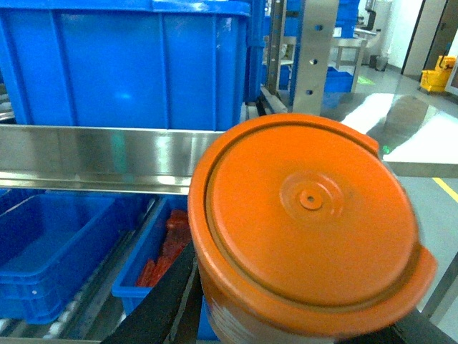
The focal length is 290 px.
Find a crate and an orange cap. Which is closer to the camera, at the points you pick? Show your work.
Crate: at (134, 64), depth ≈ 36.3 cm
Orange cap: at (304, 226), depth ≈ 6.1 cm
Compare the depths: 6.1 < 36.3
Closer to the camera: orange cap
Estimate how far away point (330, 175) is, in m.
0.06
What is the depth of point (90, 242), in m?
0.90
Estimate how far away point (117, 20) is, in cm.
34.2
